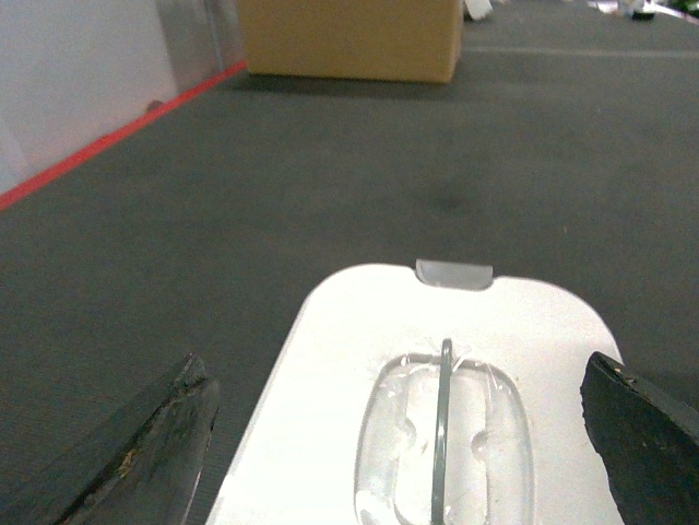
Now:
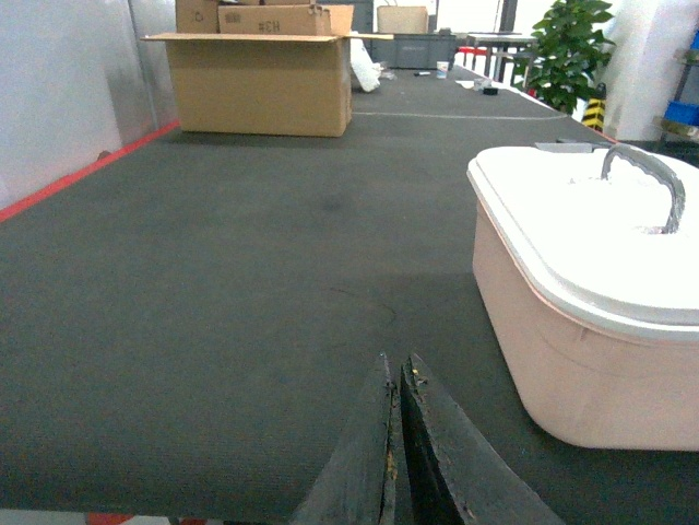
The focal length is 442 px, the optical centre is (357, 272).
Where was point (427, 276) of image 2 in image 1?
[635, 373]
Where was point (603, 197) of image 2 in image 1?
out of view
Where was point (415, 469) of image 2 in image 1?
on the gripper
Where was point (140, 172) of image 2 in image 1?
[190, 133]
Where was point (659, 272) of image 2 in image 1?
out of view
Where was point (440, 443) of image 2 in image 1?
on the gripper
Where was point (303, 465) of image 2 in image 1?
out of view
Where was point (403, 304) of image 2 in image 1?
hidden
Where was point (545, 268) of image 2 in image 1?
out of view
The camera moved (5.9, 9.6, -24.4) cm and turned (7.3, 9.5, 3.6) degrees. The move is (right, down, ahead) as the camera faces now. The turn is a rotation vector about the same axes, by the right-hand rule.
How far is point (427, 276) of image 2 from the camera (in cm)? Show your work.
Match in image 1: (635, 373)
Lens distortion: small
With the camera's turn undone = (635, 373) rotated by (-7.3, -9.5, -3.6) degrees = (556, 408)
Parallax in y = 408 - 276 = 132 px
Pixels from centre = 408 - 272 = 136 px
Depth = (focal length * move down - pixels from centre * move ahead) / parallax = (442 * 9.6 - 136 * (-24.4)) / 132 = (4243.2 - (-3318.4)) / 132 = 7561.6 / 132 = 57.3 cm
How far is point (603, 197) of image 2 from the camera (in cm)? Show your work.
Match in image 1: out of view, so can't triangulate
Estimated depth ≈ 38.9 cm
